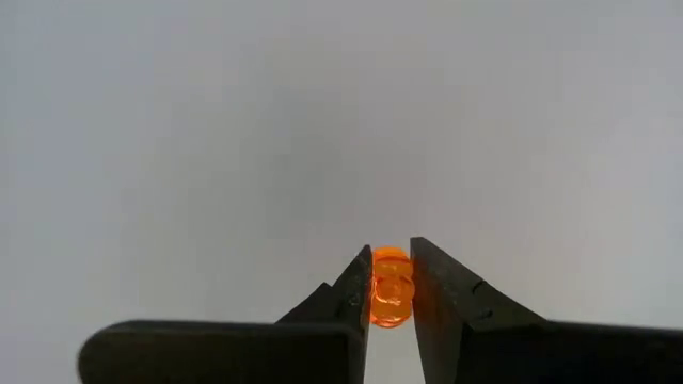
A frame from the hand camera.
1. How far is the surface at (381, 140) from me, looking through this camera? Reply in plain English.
13.4 centimetres, roughly.
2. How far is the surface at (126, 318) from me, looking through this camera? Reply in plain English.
13.4 centimetres, roughly.
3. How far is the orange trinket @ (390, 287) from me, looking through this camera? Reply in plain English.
9.4 centimetres, roughly.
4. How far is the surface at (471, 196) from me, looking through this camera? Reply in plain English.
14.6 centimetres, roughly.
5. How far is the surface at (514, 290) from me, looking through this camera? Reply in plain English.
16.2 centimetres, roughly.
